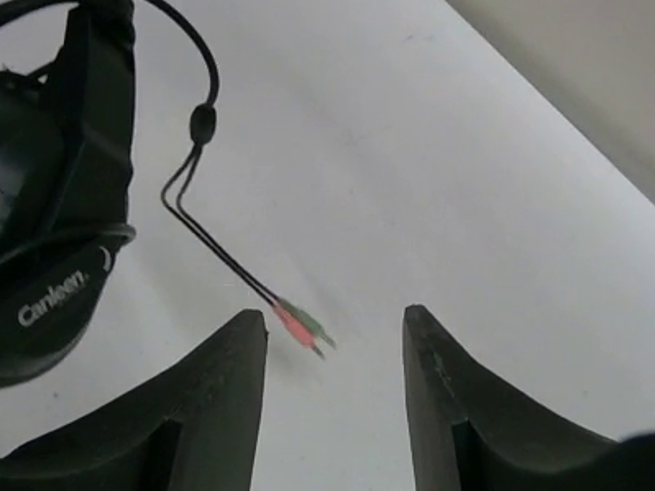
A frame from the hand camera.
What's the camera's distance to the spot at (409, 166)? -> 553mm
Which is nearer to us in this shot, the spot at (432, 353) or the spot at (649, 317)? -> the spot at (432, 353)
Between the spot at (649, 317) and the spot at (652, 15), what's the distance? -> 227mm
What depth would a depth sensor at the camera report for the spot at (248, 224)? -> 524mm
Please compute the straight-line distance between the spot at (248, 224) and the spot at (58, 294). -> 349mm
